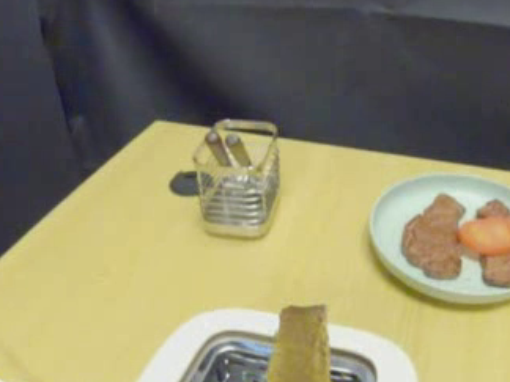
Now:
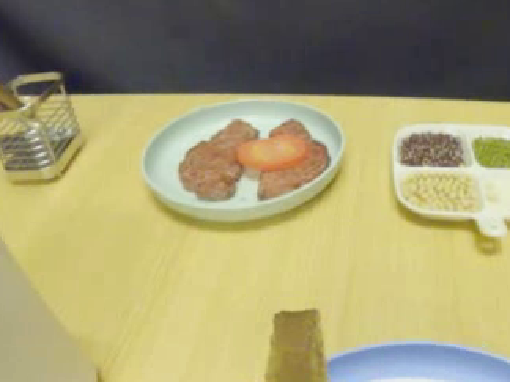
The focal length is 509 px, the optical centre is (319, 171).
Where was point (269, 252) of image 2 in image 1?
[503, 334]
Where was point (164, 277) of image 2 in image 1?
[417, 361]
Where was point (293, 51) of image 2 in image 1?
[472, 117]
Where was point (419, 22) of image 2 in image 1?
out of view
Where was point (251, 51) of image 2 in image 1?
[431, 112]
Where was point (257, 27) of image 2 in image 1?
[442, 90]
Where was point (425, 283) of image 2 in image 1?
out of view
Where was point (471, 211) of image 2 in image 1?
out of view
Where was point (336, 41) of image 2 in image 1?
out of view
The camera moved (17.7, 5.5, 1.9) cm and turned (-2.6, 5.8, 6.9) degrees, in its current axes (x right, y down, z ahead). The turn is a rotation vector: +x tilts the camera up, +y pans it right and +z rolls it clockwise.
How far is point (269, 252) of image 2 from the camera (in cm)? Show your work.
Match in image 1: (503, 334)
Lens distortion: too large to triangulate
Depth by eye: about 39.7 cm
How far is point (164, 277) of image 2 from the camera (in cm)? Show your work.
Match in image 1: (417, 361)
Lens distortion: too large to triangulate
Depth by eye: about 36.8 cm
